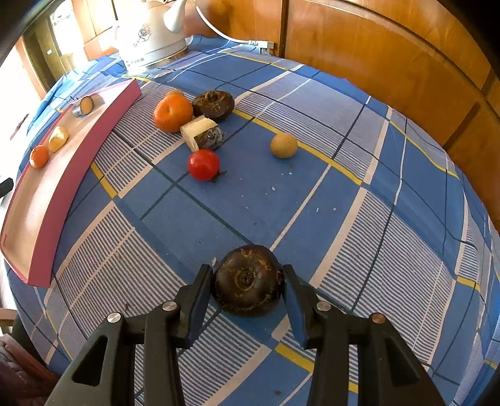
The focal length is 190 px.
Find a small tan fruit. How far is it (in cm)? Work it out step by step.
Location: (284, 145)
Endpoints: (271, 139), (296, 152)
Span in pixels = √((296 - 271)² + (152 - 139)²) = 28 px
Physical span ≈ 2.4 cm
Distance from the camera = focal length · physical span / span in pixels = 190 · 2.4 / 28 = 16.3 cm
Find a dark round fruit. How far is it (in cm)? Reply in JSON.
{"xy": [248, 279], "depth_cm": 10.6}
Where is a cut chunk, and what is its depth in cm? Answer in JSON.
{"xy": [203, 132], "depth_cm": 14.4}
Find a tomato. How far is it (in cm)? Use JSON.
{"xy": [203, 165], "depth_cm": 14.1}
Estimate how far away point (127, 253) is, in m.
0.13
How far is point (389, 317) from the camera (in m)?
0.11
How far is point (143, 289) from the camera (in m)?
0.12
